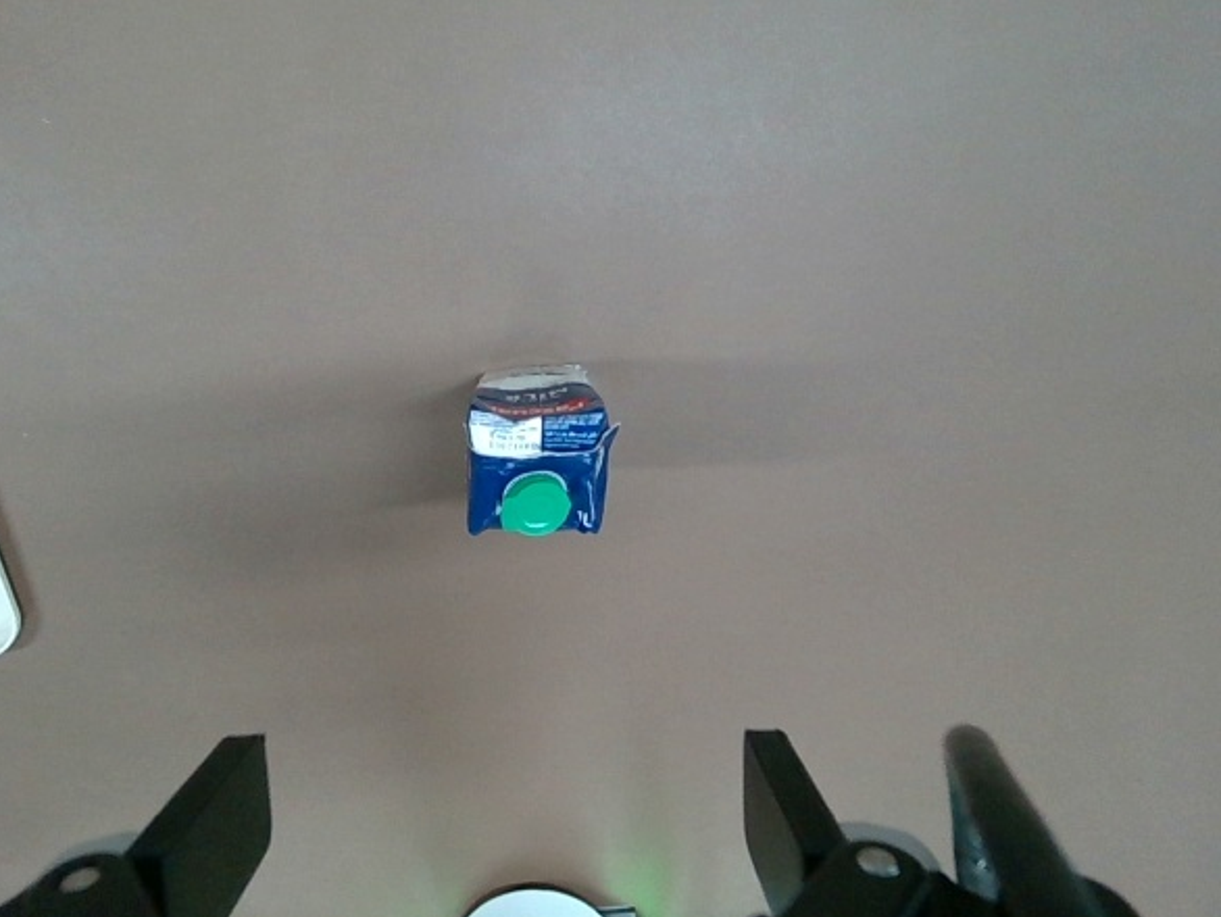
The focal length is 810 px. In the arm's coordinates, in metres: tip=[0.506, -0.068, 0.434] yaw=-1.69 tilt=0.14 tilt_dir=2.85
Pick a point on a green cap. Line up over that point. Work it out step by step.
Green cap: pixel (538, 501)
Where the gripper would land: (543, 454)
Offset right in the image ≈ -0.002 m
Offset up in the image ≈ -0.022 m
Image right, in the arm's axes = (cos(yaw), sin(yaw)) = (cos(-1.69), sin(-1.69)) = (-0.119, -0.993)
Image up, in the arm's axes = (-sin(yaw), cos(yaw)) = (0.993, -0.119)
Move = offset right · image right + offset up · image up = -0.002 · (-0.119, -0.993) + (-0.022) · (0.993, -0.119) = (-0.022, 0.005) m
Target = tip + move = (0.506, -0.068) + (-0.022, 0.005) = (0.484, -0.063) m
Distance to move = √((-0.022)² + 0.005²) = 0.023 m
Lined up before moving (within 0.02 m)? 0.023 ≥ 0.02, so no
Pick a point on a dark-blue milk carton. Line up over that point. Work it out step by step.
Dark-blue milk carton: pixel (542, 432)
Where the gripper would land: (543, 454)
Offset right in the image ≈ 0.000 m
Offset up in the image ≈ 0.011 m
Image right, in the arm's axes = (cos(yaw), sin(yaw)) = (cos(-1.69), sin(-1.69)) = (-0.119, -0.993)
Image up, in the arm's axes = (-sin(yaw), cos(yaw)) = (0.993, -0.119)
Move = offset right · image right + offset up · image up = 0.000 · (-0.119, -0.993) + 0.011 · (0.993, -0.119) = (0.011, -0.001) m
Target = tip + move = (0.506, -0.068) + (0.011, -0.001) = (0.517, -0.069) m
Distance to move = √(0.011² + (-0.001)²) = 0.011 m
Lined up before moving (within 0.02 m)? 0.011 < 0.02, so yes
